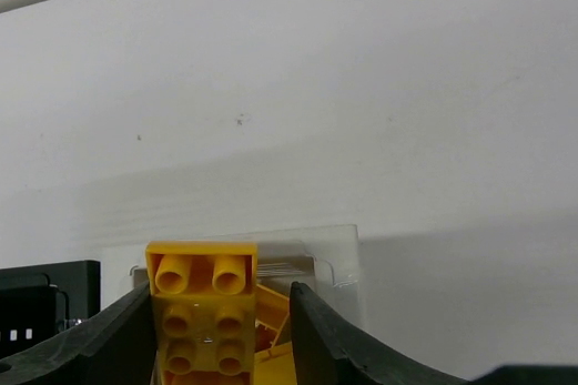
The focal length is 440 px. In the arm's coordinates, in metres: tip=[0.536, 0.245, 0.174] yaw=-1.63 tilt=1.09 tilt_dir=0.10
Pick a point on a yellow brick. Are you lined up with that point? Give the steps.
Yellow brick: at (203, 330)
Spot straight below the gripper: (223, 293)
Error right in the image ≈ -0.003 m
Error up in the image ≈ -0.012 m
Image right, in the arm's axes = (cos(yaw), sin(yaw)) = (cos(-1.63), sin(-1.63)) = (-0.059, -0.998)
Image up, in the arm's axes = (-sin(yaw), cos(yaw)) = (0.998, -0.059)
Move = error right · image right + error up · image up = -0.003 · (-0.059, -0.998) + (-0.012) · (0.998, -0.059) = (-0.012, 0.004) m
New position = tip + move = (0.536, 0.245) + (-0.012, 0.004) = (0.524, 0.249) m
Distance to move = √((-0.012)² + 0.004²) = 0.013 m
Lined up (within 0.02 m)? 0.013 < 0.02, so yes
